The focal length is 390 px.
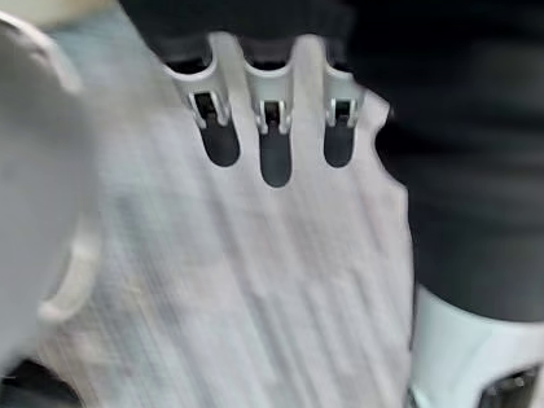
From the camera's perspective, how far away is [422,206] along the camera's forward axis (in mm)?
80

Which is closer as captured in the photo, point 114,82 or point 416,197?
point 416,197

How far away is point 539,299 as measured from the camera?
7.7cm

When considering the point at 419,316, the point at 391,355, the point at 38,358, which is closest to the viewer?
the point at 419,316

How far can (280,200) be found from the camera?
628 mm

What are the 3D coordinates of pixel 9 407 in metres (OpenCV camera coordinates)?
(-0.318, 0.249, 0.497)

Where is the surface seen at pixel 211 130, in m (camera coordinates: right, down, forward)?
(-0.024, -0.029, 0.167)

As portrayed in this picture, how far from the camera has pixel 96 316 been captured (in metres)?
0.541

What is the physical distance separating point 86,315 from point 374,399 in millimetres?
478

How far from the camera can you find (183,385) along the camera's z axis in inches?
22.13

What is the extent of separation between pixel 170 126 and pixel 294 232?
239 millimetres

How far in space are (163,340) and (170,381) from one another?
60 mm

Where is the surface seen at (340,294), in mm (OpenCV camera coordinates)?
(116, 153, 643)

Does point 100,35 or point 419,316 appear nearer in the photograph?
point 419,316

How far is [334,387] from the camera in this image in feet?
2.055

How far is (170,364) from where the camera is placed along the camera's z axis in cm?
56.0

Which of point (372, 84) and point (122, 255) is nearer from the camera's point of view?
point (372, 84)

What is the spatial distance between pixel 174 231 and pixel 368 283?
0.331 metres

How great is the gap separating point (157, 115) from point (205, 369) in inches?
14.57

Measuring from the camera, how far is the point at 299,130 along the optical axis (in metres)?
0.650

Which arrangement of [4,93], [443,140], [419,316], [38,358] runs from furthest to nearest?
[38,358] → [4,93] → [419,316] → [443,140]

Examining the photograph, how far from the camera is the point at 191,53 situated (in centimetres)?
11.7

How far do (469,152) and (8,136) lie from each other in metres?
0.169
